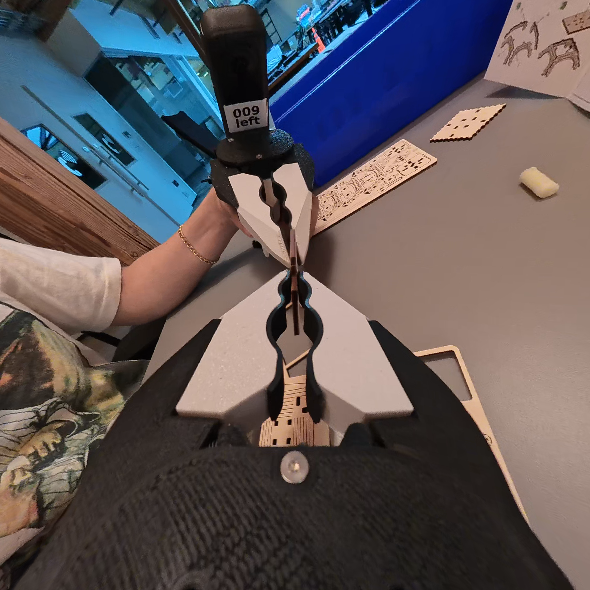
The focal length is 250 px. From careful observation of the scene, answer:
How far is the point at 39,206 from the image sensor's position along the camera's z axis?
0.65 m

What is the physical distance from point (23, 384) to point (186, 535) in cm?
33.2

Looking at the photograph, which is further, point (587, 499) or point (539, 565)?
point (587, 499)

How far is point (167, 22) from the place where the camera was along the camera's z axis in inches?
186.55

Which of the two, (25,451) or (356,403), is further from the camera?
(25,451)

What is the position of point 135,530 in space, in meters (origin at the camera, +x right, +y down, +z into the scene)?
(-0.027, 0.040, 0.042)

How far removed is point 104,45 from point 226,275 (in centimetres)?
569.7

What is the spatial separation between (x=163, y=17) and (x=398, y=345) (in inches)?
292.37

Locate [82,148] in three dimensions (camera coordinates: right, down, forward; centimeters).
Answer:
(-282.3, -195.0, 328.9)

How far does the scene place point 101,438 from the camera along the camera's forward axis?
273 millimetres

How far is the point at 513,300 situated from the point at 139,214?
444.7cm

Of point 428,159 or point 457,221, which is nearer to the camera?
point 457,221

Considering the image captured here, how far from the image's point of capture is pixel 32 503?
0.698 ft

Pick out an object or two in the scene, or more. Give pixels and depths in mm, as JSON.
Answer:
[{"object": "strip", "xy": [296, 306], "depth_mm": 139}, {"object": "pale block", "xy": [539, 186], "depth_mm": 159}, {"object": "square panel", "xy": [467, 123], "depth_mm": 251}]

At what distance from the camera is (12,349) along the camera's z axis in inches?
10.13

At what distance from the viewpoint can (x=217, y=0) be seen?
444.3 centimetres

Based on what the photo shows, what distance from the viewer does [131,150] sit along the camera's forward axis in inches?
161.61

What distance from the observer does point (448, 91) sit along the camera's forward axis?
308mm
